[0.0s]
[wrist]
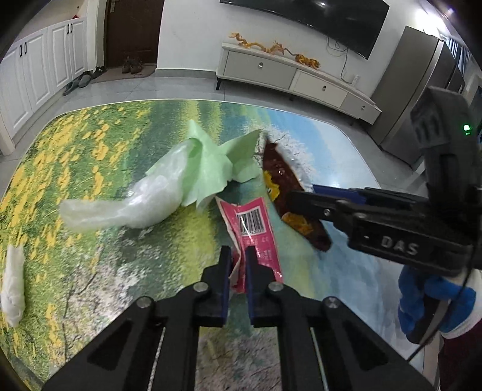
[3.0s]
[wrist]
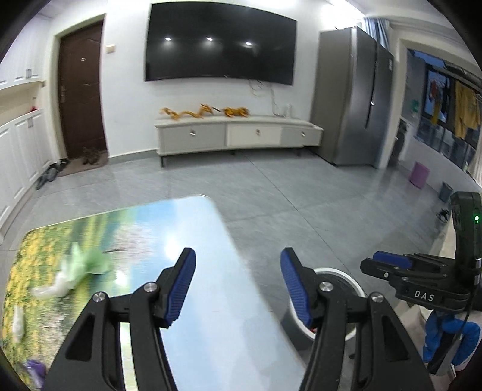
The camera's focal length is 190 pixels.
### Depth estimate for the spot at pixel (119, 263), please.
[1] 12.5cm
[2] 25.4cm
2

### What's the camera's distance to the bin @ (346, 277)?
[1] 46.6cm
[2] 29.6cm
1

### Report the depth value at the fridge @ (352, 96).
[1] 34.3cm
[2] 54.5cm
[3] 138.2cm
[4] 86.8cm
3

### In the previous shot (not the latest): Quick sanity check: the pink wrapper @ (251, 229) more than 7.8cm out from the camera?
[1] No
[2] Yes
2

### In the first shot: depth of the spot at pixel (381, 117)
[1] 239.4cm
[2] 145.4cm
2

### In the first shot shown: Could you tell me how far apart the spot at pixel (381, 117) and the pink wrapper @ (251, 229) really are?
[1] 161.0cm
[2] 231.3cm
2

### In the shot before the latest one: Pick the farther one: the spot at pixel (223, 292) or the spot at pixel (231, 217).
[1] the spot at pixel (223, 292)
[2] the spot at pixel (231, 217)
2

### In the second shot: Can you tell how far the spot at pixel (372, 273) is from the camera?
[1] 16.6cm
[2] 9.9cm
1

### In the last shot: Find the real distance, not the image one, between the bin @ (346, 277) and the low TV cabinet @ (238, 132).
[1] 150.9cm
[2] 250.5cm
1

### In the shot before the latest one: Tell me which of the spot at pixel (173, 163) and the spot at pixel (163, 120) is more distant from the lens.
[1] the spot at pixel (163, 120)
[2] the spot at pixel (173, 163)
1

